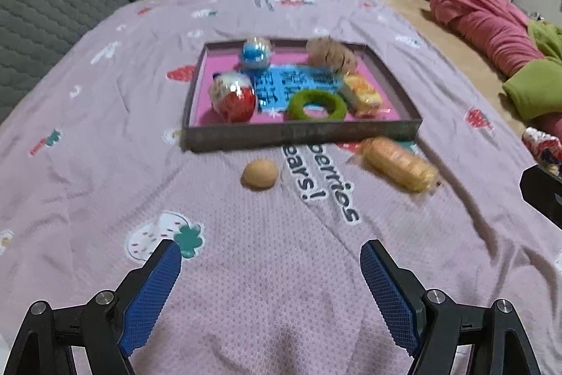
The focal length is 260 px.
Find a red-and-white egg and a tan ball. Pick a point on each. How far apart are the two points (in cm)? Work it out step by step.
Red-and-white egg: at (234, 95), depth: about 27.7 cm
Tan ball: at (259, 173), depth: about 25.9 cm
Difference across the image: about 9.0 cm
Depth difference = 27.7 - 25.9 = 1.8 cm
Straight-line distance = sqrt(difference across the image^2 + depth difference^2) = sqrt(9.0^2 + 1.8^2) = 9.2 cm
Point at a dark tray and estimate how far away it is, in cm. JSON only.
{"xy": [299, 134], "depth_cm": 30.3}
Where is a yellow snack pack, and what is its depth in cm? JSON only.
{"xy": [362, 90], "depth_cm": 33.7}
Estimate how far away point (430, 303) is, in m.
0.067
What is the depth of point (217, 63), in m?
0.420
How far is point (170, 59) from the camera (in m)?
0.428
